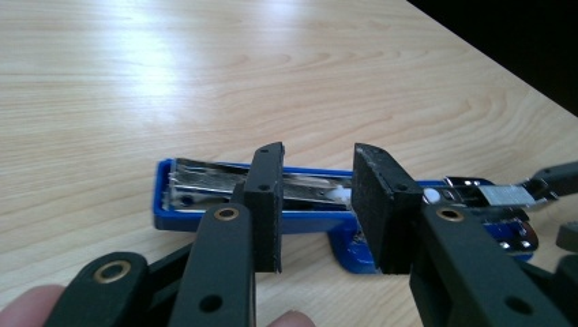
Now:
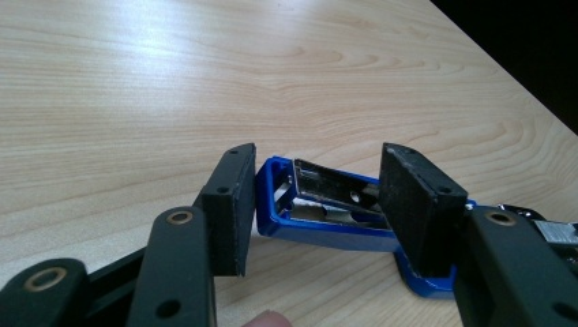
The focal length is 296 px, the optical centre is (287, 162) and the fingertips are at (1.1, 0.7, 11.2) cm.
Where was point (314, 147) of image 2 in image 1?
[250, 146]
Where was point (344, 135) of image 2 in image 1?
[284, 131]
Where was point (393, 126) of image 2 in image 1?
[340, 116]
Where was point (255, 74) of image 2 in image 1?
[195, 86]
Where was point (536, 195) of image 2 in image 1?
[499, 166]
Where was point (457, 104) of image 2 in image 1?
[416, 87]
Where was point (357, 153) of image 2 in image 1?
[297, 146]
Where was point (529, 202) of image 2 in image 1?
[490, 173]
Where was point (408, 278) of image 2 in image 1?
[340, 257]
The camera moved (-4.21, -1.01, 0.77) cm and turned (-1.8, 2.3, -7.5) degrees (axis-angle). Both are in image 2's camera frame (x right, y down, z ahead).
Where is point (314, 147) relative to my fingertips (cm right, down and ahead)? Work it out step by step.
Match in image 1: (250, 146)
Lens distortion: small
With the camera's turn undone = (250, 146) rotated by (1.8, -2.3, 7.5) degrees = (241, 131)
Disparity in x = 241 - 314 = -73 px
Pixels from centre = 241 - 287 = -46 px
Depth = (focal length * move right - pixels from centre * move ahead) / disparity = (296 * (-4.21) - (-46) * 0.77) / (-73) = (-1246.16 - (-35.42)) / (-73) = -1210.74 / (-73) = 16.6 cm
Right of the camera = (x - centre x) * depth / focal length = (314 - 287) * 16.6 / 296 = 1.5 cm
Down from the camera = (y - centre y) * depth / focal length = (147 - 162) * 16.6 / 296 = -0.8 cm
Offset = (right, down, depth) - fingertips = (1.5, -0.8, 16.6) - (1.1, 0.7, 11.2) = (0.4, -1.5, 5.4) cm
Between the fingers? no
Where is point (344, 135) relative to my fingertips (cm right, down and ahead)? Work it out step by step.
Match in image 1: (284, 131)
Lens distortion: small
With the camera's turn undone = (284, 131) rotated by (1.8, -2.3, 7.5) degrees = (277, 121)
Disparity in x = 277 - 344 = -67 px
Pixels from centre = 277 - 287 = -10 px
Depth = (focal length * move right - pixels from centre * move ahead) / disparity = (296 * (-4.21) - (-10) * 0.77) / (-67) = (-1246.16 - (-7.7)) / (-67) = -1238.46 / (-67) = 18.5 cm
Right of the camera = (x - centre x) * depth / focal length = (344 - 287) * 18.5 / 296 = 3.6 cm
Down from the camera = (y - centre y) * depth / focal length = (135 - 162) * 18.5 / 296 = -1.7 cm
Offset = (right, down, depth) - fingertips = (3.6, -1.7, 18.5) - (1.1, 0.7, 11.2) = (2.5, -2.4, 7.3) cm
Between the fingers? no
